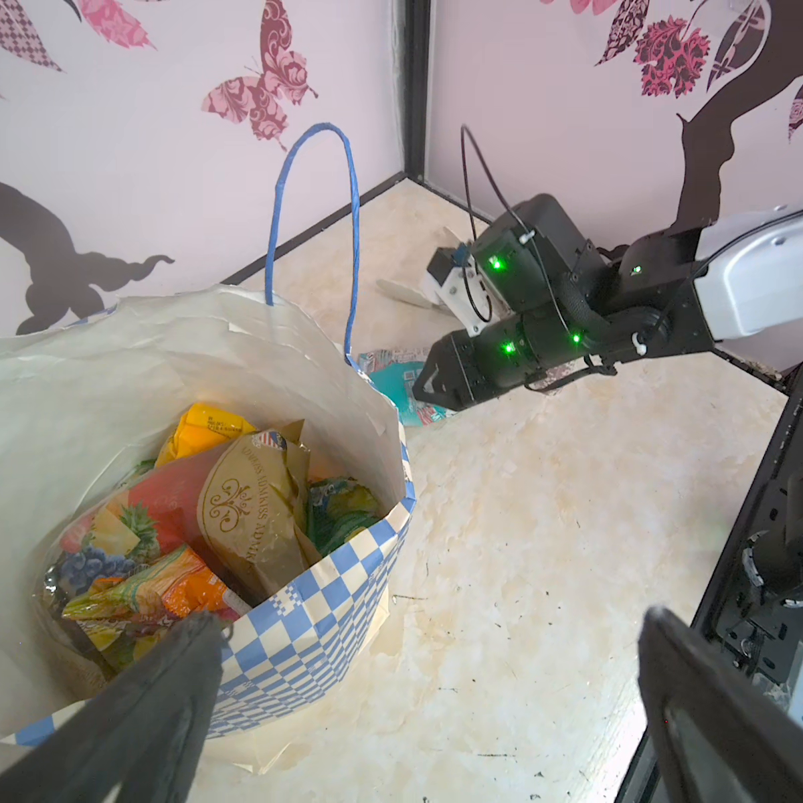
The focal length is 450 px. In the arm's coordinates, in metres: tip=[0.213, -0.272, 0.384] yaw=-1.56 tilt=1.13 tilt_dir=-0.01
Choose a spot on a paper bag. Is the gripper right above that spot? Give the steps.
Paper bag: at (324, 611)
Where the gripper would land: (412, 727)
Error right in the picture ≈ -0.046 m
Error up in the picture ≈ 0.035 m
Picture right, in the arm's axes = (cos(yaw), sin(yaw)) = (cos(-1.56), sin(-1.56)) = (0.011, -1.000)
Picture up, in the arm's axes = (-sin(yaw), cos(yaw)) = (1.000, 0.011)
Move = error right × picture right + error up × picture up = -0.046 × (0.011, -1.000) + 0.035 × (1.000, 0.011) = (0.034, 0.046) m
New position = tip + move = (0.213, -0.272) + (0.034, 0.046) = (0.247, -0.226) m
Distance to move = √(0.034² + 0.046²) = 0.057 m
Lined up (within 0.02 m)? 0.057 ≥ 0.02, so no
